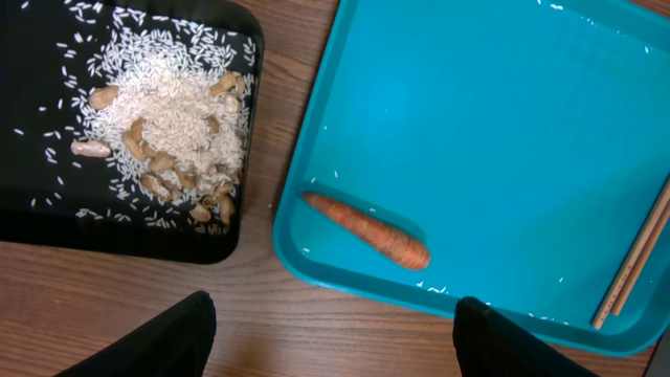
Question: How far does the arm still need to advance before the fingertips are even with the black tray at pixel (40, 25) (centimetres)?
Answer: 20 centimeters

Question: Distance of the carrot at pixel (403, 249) from the gripper fingertips (centimetres)?
Answer: 20 centimeters

Question: Are my fingertips within 20 centimeters of the teal tray at pixel (487, 124)?
Answer: no

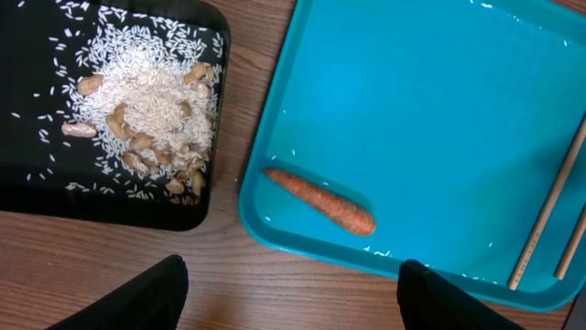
Question: How far does the arm still need to advance before the fingertips are even with the teal tray at pixel (426, 108) (centimetres)?
Answer: 22 centimeters

Question: Distance of the carrot from the gripper fingertips (centimetres)?
Answer: 20 centimeters

Question: Are my fingertips within 40 centimeters of the black tray at pixel (37, 196)?
Answer: yes

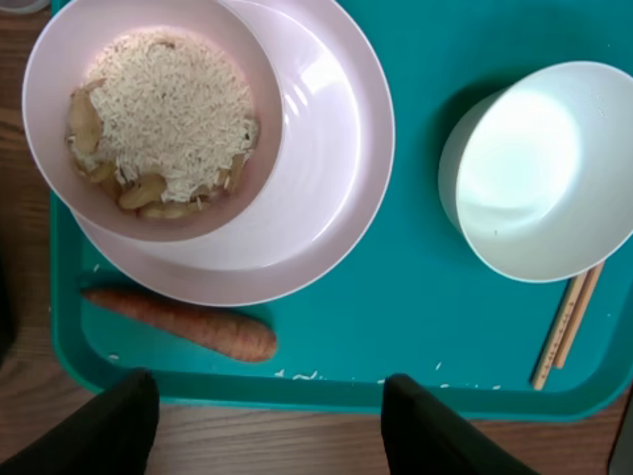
Question: How far does the arm still need to advance before the fingertips are even with the bowl at pixel (90, 24) (centimetres)?
Answer: 15 centimeters

Question: Distance of the wider pale plate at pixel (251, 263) from the gripper fingertips (centimetres)?
Answer: 18 centimeters

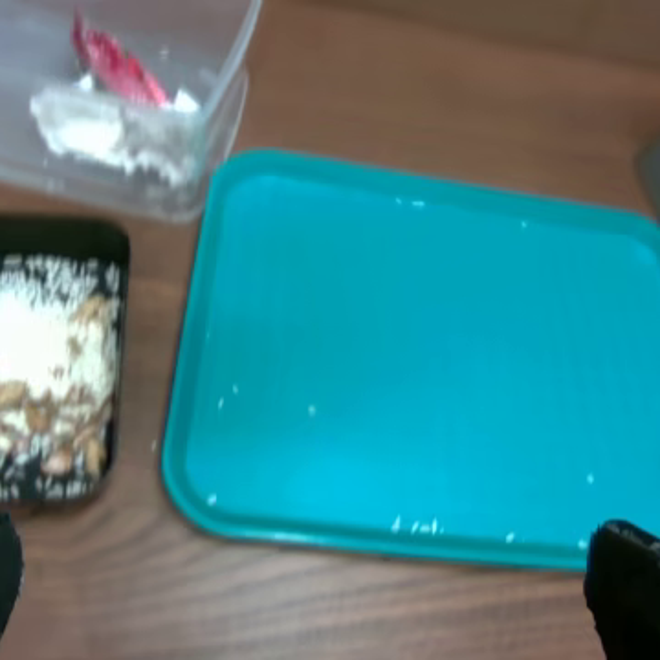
Question: How far does the arm still need to advance before the fingertips are even with the teal tray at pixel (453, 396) (centimetres)?
Answer: 29 centimeters

